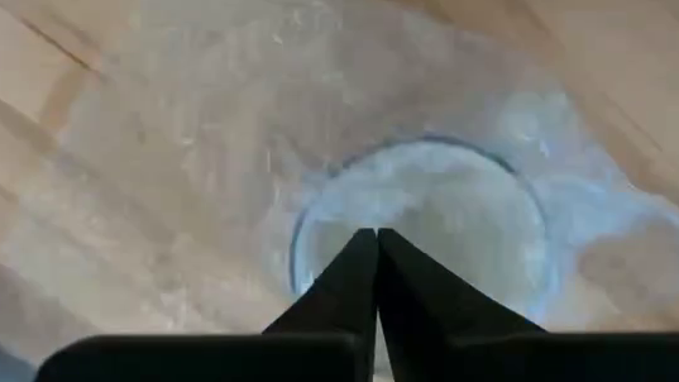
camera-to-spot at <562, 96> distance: 21.3 cm
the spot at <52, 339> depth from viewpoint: 25.6 cm
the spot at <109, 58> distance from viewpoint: 21.3 cm
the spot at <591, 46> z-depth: 20.6 cm
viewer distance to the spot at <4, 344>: 25.7 cm
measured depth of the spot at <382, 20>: 20.5 cm
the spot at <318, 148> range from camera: 22.3 cm
